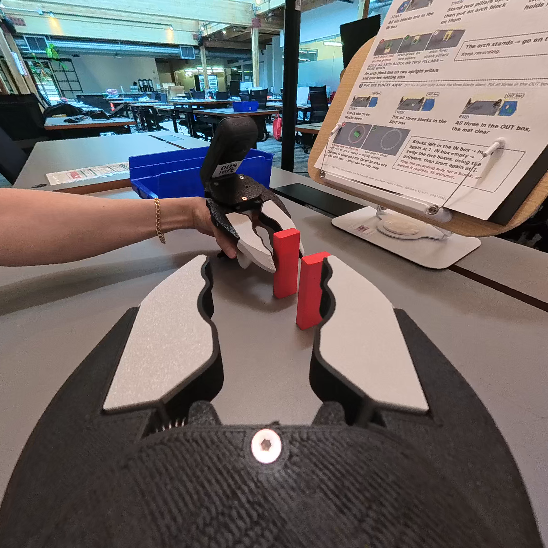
shallower of the spot at (364, 314) and the spot at (498, 293): the spot at (364, 314)
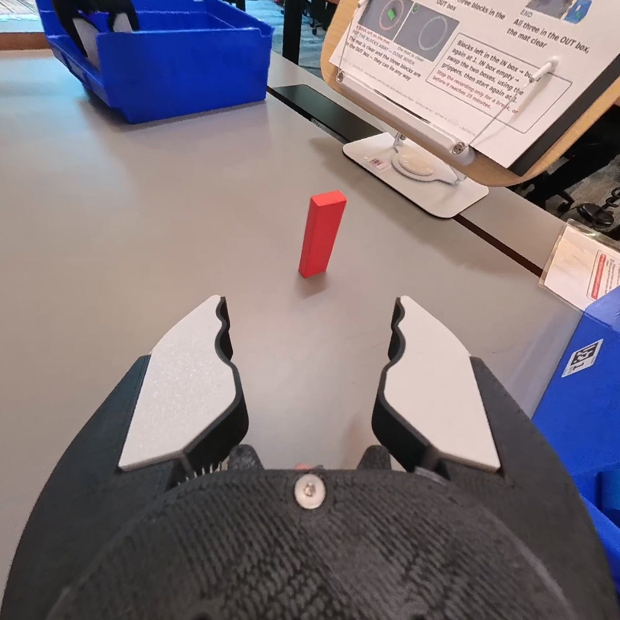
shallower of the spot at (475, 61) and the spot at (346, 164): the spot at (475, 61)
